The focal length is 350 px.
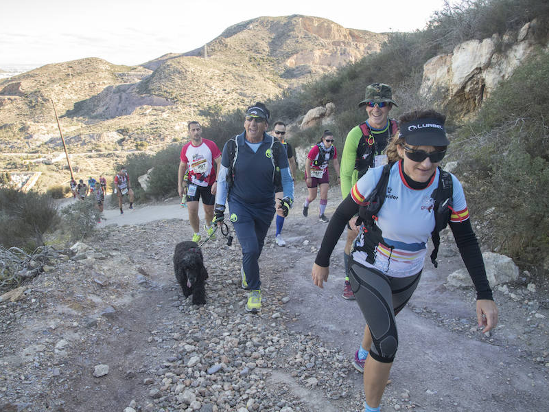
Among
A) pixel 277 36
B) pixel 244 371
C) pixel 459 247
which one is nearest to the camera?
pixel 459 247

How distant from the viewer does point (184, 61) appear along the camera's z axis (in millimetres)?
55639

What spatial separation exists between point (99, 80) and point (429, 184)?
78.1 metres

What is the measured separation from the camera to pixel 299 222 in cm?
756

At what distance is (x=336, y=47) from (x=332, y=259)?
73422 mm

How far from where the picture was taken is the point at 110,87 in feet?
209

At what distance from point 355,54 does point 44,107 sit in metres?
58.5

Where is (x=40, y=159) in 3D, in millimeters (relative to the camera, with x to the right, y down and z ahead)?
(-27384, -5426, 40157)

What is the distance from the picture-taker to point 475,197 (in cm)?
536

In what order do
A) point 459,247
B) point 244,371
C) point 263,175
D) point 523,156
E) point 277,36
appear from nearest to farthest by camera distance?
point 459,247 < point 244,371 < point 263,175 < point 523,156 < point 277,36

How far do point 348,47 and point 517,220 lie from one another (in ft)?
251

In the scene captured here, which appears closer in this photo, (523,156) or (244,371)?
(244,371)

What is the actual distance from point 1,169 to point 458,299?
1751 inches

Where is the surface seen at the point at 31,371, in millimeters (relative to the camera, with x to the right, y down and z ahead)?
(-1919, 1305, 2708)

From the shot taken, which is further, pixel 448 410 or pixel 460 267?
pixel 460 267

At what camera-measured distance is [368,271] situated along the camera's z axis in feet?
7.12

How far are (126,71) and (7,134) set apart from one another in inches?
1275

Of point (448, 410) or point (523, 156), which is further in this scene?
point (523, 156)

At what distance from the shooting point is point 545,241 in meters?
4.11

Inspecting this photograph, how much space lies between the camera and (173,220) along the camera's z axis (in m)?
8.77

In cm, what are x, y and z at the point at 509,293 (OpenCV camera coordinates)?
(261, 97, 398)

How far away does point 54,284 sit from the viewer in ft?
13.1

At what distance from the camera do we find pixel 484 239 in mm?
4937
